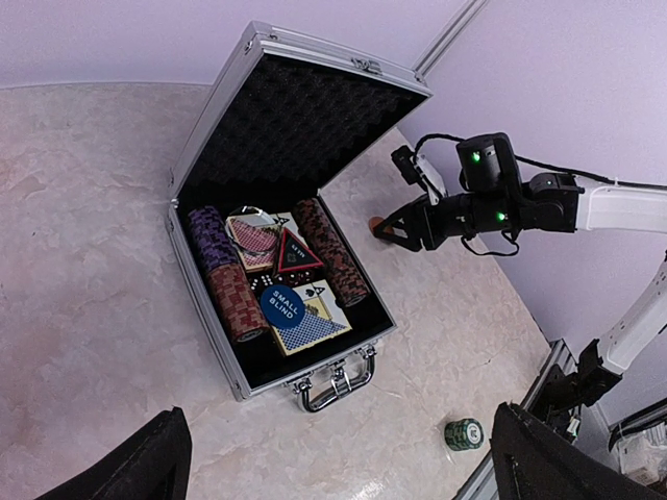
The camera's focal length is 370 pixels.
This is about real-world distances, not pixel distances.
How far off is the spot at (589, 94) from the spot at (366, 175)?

518 mm

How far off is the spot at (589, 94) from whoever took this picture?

595 mm

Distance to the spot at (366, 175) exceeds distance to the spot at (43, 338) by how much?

411 mm

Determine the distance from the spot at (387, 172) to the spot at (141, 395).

576 mm

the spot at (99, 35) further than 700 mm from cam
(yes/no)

no

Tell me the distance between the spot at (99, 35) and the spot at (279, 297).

438 mm

